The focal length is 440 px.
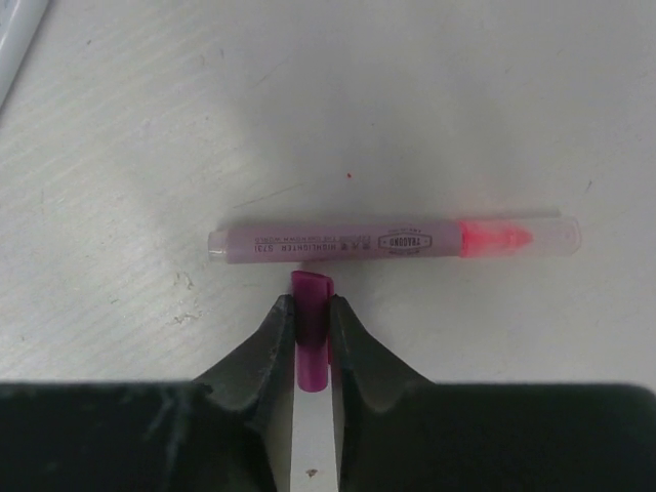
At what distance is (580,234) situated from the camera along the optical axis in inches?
6.19

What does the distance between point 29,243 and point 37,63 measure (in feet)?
0.183

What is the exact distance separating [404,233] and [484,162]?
0.036 m

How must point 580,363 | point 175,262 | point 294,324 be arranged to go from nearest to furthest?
point 294,324 → point 175,262 → point 580,363

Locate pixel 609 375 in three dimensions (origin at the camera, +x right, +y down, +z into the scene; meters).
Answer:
(0.109, 0.050, 0.172)

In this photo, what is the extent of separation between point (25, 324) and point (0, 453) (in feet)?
0.460

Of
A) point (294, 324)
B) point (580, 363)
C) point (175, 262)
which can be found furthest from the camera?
point (580, 363)

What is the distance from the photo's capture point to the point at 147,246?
0.144m

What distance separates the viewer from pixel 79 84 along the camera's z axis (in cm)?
13.2

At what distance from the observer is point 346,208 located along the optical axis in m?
0.148

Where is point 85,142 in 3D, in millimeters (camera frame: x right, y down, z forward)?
(-75, -32, 136)

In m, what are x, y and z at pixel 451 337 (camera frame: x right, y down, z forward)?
(0.045, 0.034, 0.162)

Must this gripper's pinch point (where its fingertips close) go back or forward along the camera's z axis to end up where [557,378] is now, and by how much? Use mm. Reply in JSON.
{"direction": "forward", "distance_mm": 21}

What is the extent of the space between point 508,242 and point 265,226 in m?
0.083

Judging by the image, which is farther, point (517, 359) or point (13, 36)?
point (517, 359)

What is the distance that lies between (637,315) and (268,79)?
0.158 meters

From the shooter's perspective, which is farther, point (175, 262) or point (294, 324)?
point (175, 262)

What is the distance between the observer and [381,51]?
0.138 metres

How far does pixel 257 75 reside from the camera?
0.136 meters

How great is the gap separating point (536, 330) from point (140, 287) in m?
0.142

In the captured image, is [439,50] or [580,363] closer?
[439,50]

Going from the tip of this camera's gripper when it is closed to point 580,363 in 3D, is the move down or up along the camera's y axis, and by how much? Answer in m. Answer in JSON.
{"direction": "down", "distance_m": 0.026}

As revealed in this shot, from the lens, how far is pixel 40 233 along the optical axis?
0.460 feet

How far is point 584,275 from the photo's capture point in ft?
0.529

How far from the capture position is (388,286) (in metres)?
0.155

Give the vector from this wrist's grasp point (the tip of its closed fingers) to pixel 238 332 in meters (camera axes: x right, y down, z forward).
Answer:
(-0.027, 0.011, 0.005)

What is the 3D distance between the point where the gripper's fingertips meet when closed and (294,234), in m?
0.024
